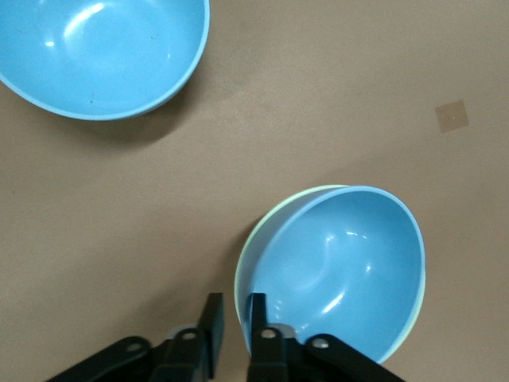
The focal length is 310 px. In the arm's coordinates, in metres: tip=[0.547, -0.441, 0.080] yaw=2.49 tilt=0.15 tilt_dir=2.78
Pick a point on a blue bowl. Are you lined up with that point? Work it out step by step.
Blue bowl: pixel (96, 60)
Going straight down, the gripper lands at: (234, 294)
Error right in the image ≈ -0.093 m
Error up in the image ≈ 0.158 m
Image right, in the arm's axes = (cos(yaw), sin(yaw)) = (cos(2.49), sin(2.49)) = (-0.795, 0.606)
Image up, in the arm's axes = (-sin(yaw), cos(yaw)) = (-0.606, -0.795)
Move = error right × image right + error up × image up = -0.093 × (-0.795, 0.606) + 0.158 × (-0.606, -0.795) = (-0.022, -0.182) m
New position = tip + move = (0.547, -0.441) + (-0.022, -0.182) = (0.525, -0.623) m
Distance to move = √((-0.022)² + (-0.182)²) = 0.183 m
Lined up (within 0.02 m)? 0.183 ≥ 0.02, so no
